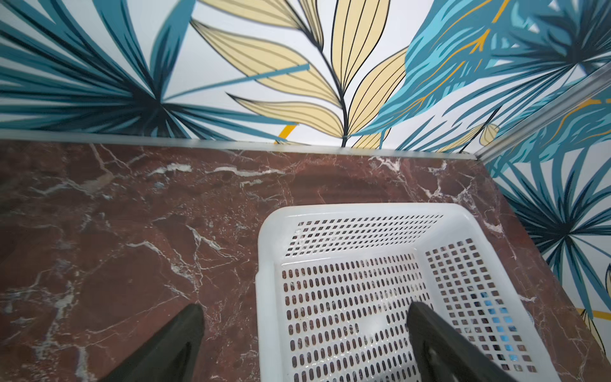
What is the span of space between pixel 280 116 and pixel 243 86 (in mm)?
84

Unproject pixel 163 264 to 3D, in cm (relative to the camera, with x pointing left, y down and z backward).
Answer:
(17.5, 8.6, -26.5)

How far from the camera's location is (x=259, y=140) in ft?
1.379

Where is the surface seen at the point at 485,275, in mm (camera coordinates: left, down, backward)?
(-264, 117, -311)

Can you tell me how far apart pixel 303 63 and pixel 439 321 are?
1.069ft

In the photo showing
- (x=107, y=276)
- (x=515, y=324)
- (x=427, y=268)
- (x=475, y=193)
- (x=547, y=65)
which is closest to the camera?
(x=107, y=276)

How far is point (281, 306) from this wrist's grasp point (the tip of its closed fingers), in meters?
0.212

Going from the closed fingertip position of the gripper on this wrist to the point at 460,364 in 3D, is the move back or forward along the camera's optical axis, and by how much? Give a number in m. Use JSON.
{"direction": "back", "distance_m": 0.031}

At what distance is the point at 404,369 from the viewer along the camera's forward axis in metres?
0.299

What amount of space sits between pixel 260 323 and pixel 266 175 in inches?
9.31

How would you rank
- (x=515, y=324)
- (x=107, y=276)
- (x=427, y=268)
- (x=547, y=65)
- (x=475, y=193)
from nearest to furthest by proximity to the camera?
(x=107, y=276) → (x=515, y=324) → (x=427, y=268) → (x=547, y=65) → (x=475, y=193)

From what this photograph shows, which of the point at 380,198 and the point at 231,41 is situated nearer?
the point at 231,41

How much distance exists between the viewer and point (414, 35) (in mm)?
322

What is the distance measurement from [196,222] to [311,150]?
0.825ft

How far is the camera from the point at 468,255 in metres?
0.328

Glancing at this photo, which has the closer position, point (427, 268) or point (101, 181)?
point (101, 181)

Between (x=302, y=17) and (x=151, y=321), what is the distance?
0.377m

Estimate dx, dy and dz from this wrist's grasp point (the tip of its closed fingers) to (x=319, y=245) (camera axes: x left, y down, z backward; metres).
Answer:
(-0.021, 0.024, -0.212)

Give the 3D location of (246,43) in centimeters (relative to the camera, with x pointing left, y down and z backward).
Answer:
(7.4, -17.6, -27.4)

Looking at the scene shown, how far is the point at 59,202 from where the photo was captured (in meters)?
0.259

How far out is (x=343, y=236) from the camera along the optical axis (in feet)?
1.007

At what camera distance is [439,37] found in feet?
1.092

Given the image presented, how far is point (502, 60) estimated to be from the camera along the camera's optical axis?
40.3 centimetres

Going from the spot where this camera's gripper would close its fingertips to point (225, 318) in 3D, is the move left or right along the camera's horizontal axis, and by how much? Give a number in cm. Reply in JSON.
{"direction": "left", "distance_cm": 9.7}

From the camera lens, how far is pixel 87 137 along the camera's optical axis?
0.312 meters

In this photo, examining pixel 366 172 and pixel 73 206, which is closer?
pixel 73 206

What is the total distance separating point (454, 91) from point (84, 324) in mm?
663
